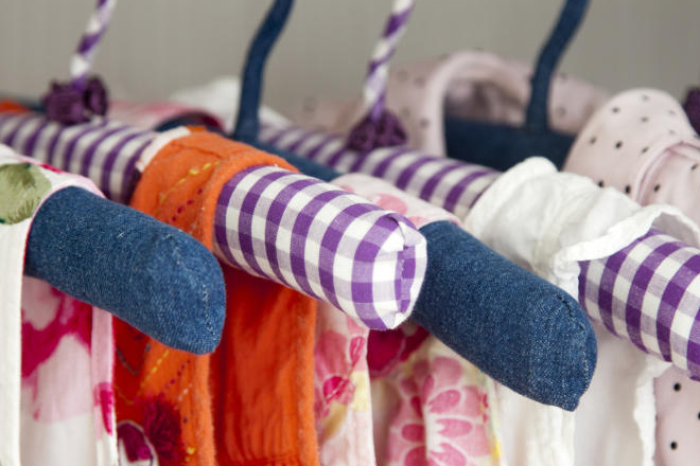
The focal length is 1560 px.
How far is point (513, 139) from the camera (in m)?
0.756
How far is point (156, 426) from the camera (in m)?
0.591
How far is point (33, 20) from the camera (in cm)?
102.2
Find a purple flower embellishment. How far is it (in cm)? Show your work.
Pixel: (75, 101)
Opposite edges: (42, 106), (108, 94)
Size in pixels = sqrt((108 - 42)^2 + (106 - 94)^2) = 67 px
Actual size: about 3.0 cm
Depth = focal length * actual size / size in pixels = 1560 * 3.0 / 67 = 69.9 cm
